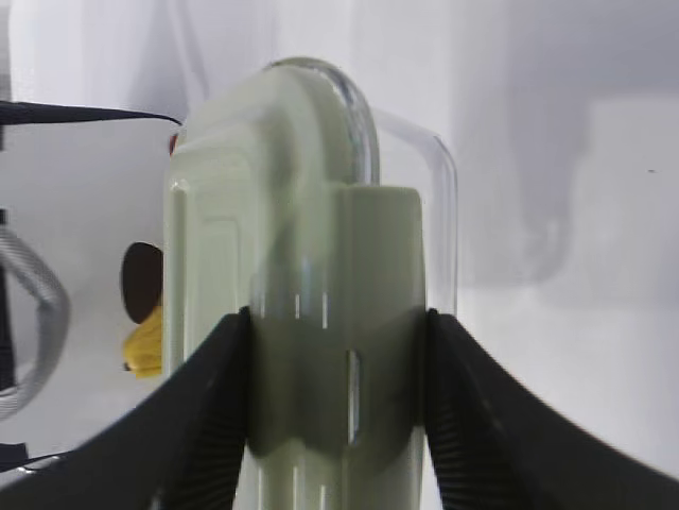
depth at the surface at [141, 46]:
17.7 in.
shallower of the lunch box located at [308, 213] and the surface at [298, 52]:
The lunch box located at [308, 213].
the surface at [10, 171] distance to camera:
12.2 in.
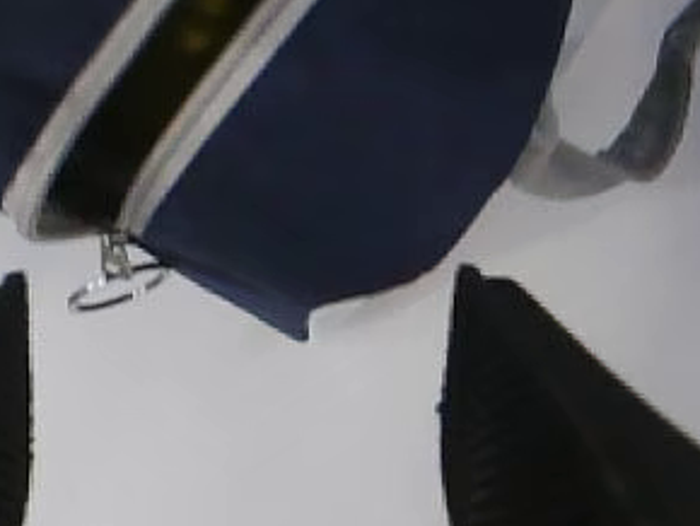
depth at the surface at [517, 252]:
17.1 in.
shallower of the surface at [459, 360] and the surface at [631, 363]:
The surface at [459, 360].
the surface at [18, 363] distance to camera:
4.4 in.
